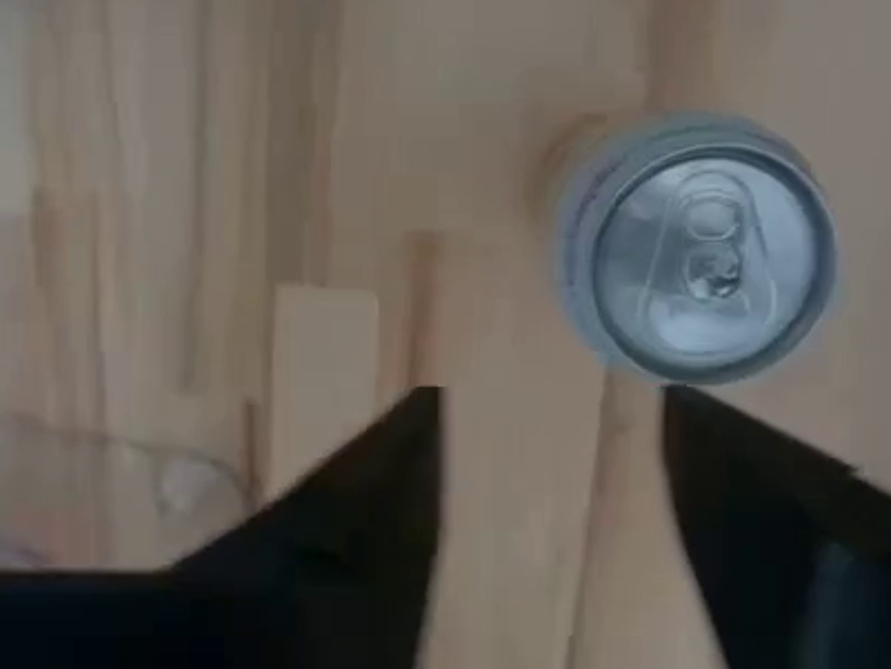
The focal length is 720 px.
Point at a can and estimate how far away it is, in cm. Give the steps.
Pixel: (692, 223)
Edges: (553, 259), (834, 238)
Apparent size = √((834 - 553)² + (259 - 238)²) = 282 px
True size ≈ 6.0 cm
Distance from the camera = focal length · true size / apparent size = 720 · 6.0 / 282 = 15.3 cm
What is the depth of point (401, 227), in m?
0.277
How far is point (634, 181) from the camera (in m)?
0.150
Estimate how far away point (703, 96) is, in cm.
26.1
